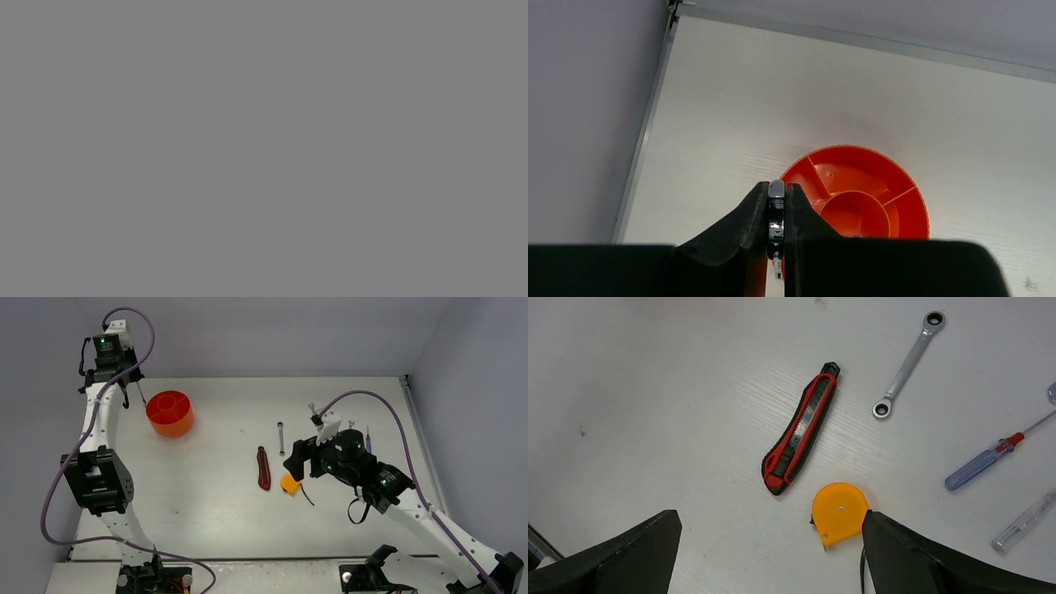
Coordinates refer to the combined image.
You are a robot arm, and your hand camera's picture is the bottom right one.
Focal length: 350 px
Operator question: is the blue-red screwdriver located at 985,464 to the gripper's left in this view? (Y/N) N
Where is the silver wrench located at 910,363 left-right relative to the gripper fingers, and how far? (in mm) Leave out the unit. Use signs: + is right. 151
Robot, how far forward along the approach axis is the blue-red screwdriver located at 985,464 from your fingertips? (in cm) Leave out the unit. 13.9
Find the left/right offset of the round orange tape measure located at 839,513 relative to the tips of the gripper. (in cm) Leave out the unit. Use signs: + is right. 6.8
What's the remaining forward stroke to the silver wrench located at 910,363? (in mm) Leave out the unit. 254
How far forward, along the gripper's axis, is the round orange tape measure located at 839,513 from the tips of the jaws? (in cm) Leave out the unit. 11.0
